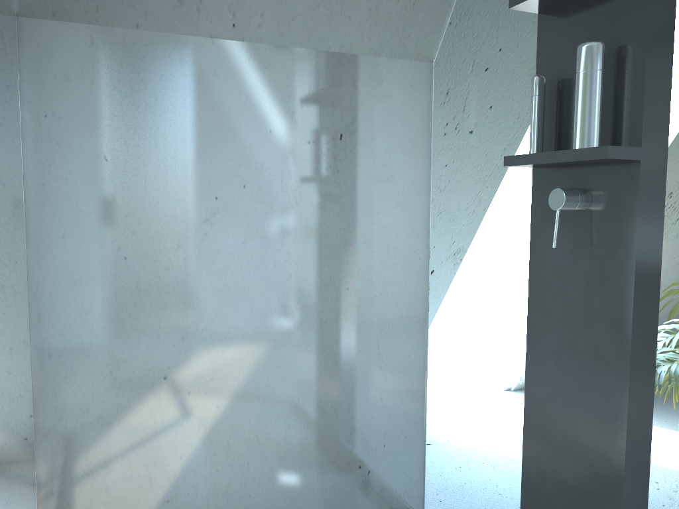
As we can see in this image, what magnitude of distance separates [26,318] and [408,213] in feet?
3.14

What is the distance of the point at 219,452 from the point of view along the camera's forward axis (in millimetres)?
1466

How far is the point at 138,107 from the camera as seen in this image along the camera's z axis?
132 cm

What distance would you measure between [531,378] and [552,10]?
2.33 ft

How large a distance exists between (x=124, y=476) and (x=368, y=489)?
66 centimetres

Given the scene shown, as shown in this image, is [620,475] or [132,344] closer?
[620,475]

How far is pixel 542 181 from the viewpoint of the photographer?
44.8 inches

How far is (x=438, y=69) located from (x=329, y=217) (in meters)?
0.50

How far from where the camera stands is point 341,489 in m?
1.61

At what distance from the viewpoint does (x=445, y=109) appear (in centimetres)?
155

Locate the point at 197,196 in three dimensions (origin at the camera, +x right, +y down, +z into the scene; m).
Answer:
(-0.34, -0.14, 1.39)

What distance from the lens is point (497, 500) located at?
1.40 metres

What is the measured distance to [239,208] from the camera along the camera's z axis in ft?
4.70

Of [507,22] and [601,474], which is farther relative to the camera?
[507,22]

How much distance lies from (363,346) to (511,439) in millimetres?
450

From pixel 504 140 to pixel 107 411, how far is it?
110 centimetres

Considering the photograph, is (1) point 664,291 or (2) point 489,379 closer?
(1) point 664,291

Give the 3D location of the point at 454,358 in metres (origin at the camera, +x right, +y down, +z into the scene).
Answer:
(0.30, 0.27, 1.55)

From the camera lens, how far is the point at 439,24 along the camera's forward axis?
1530mm

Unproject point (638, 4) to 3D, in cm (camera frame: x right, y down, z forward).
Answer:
(47, -39, 93)

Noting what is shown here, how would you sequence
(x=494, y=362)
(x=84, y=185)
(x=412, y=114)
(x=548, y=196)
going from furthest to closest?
(x=412, y=114) → (x=494, y=362) → (x=84, y=185) → (x=548, y=196)

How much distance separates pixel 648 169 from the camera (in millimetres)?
941

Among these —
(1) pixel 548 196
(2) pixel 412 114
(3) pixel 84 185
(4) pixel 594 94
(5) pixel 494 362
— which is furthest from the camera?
(2) pixel 412 114
